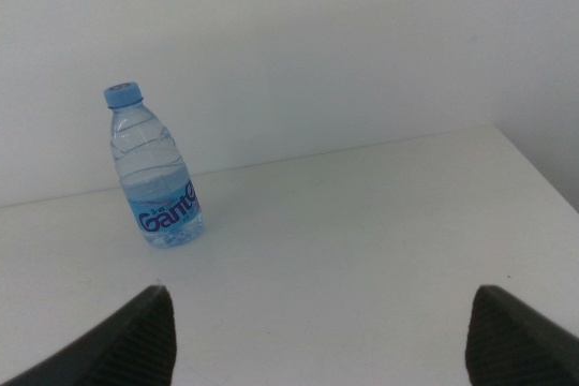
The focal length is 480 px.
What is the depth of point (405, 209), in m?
0.488
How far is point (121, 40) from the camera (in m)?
0.575
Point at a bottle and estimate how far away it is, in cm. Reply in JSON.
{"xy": [157, 183], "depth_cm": 47.1}
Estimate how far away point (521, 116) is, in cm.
62.5
